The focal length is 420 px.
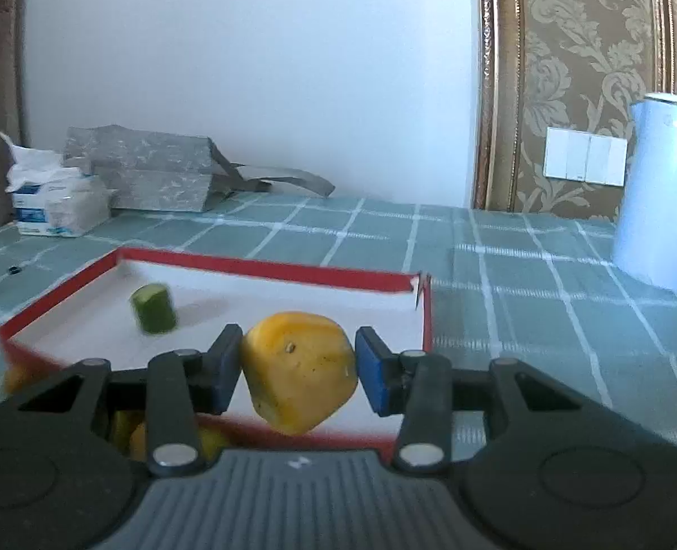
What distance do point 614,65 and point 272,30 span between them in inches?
27.33

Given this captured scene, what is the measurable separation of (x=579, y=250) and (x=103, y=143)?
75.4 centimetres

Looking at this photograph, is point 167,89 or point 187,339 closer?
point 187,339

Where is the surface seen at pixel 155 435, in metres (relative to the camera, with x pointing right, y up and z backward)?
(-0.029, -0.027, -0.061)

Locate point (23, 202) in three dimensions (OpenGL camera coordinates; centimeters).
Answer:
(-47.5, 10.0, -50.1)

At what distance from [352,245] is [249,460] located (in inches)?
18.70

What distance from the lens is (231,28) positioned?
2.547 feet

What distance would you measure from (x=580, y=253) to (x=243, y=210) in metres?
0.506

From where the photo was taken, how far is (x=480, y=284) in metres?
0.438

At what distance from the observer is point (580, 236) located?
0.566 m

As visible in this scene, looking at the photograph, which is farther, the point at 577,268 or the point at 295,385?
the point at 577,268

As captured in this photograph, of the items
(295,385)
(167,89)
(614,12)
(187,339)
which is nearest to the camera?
(295,385)

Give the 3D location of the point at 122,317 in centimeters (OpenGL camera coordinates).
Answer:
(-19.6, -4.3, -34.9)

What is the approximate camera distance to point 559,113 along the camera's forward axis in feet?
2.110

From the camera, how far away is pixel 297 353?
4.80 inches

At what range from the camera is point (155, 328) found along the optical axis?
1.077 feet

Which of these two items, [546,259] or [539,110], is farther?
[539,110]

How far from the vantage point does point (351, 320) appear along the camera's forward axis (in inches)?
14.43

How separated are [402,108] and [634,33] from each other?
20.21 inches

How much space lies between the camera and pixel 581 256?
0.501m

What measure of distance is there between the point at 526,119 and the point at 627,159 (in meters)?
0.229

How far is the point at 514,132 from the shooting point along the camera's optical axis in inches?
26.35

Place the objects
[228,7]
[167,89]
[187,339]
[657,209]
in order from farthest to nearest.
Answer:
[167,89], [228,7], [657,209], [187,339]
